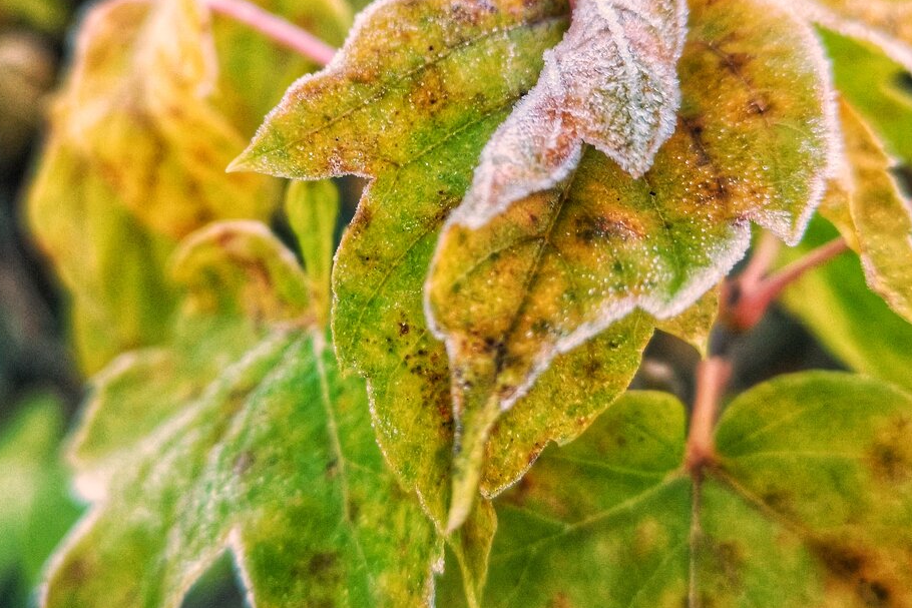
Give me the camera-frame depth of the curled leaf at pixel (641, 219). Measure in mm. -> ~99 mm
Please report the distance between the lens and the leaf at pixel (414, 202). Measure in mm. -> ~103 mm
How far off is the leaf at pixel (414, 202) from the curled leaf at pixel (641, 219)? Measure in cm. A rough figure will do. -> ~2 cm
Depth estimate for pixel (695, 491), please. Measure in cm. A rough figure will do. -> ~12 cm
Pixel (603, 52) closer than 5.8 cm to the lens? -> No
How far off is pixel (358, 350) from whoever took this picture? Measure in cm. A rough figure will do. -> ~10 cm
